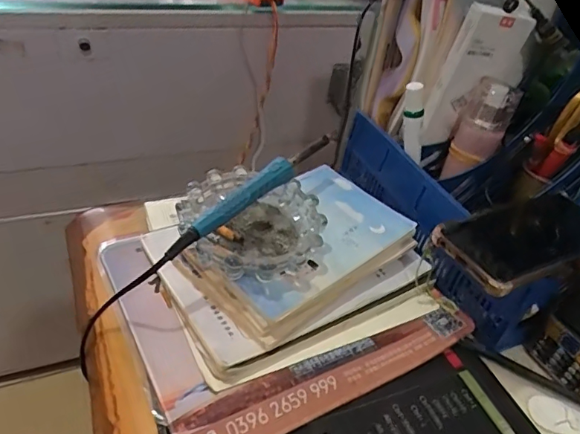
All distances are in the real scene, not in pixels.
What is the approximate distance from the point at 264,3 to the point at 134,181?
432mm

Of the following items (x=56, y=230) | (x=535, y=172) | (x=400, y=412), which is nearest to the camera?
(x=400, y=412)

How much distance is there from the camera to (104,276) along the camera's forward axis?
0.488m

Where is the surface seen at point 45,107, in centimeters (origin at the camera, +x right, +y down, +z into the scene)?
(-43.7, -19.6, 87.7)

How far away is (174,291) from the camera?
453 millimetres

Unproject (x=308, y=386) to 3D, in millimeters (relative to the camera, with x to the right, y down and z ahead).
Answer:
(15, 142, 410)

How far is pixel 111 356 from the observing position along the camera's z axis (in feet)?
1.389

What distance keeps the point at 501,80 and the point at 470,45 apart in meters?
0.065

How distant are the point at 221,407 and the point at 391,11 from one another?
0.439 meters

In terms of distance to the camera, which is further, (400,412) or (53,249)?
(53,249)

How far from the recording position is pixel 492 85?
0.515 m

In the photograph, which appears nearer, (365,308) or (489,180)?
(365,308)

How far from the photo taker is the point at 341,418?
15.65 inches

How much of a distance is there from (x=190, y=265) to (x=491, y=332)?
0.956 ft

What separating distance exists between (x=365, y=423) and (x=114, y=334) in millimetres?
230

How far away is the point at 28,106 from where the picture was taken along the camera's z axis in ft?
2.826

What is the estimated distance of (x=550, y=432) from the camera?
414 mm

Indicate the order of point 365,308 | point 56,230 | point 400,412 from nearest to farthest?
point 400,412 → point 365,308 → point 56,230

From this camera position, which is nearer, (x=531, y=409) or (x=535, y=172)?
(x=531, y=409)

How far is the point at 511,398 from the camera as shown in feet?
1.426

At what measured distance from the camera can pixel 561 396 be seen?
444 millimetres

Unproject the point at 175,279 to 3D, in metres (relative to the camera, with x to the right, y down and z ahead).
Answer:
(-0.108, 0.060, 0.465)

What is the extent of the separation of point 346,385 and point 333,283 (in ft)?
0.290
